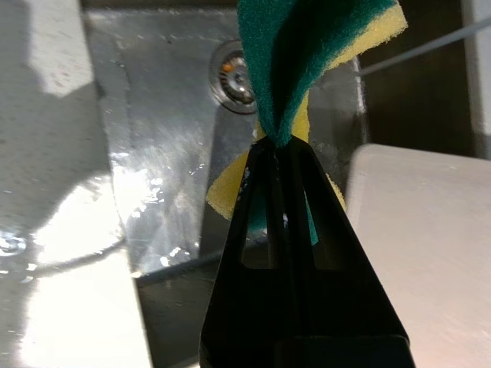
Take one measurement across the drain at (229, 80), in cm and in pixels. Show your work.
Actual size ≈ 10.8 cm
Edges: (221, 45), (237, 112)
Size in pixels = √((237 - 221)² + (112 - 45)²) = 69 px
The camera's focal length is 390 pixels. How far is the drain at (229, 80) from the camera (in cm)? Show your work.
Distance = focal length · actual size / size in pixels = 390 · 10.8 / 69 = 61.0 cm
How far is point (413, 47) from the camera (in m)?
0.628
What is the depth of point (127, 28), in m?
0.540
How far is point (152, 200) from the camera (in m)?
0.558
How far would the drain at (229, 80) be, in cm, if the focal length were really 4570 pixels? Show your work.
Distance = focal length · actual size / size in pixels = 4570 · 10.8 / 69 = 715.3 cm
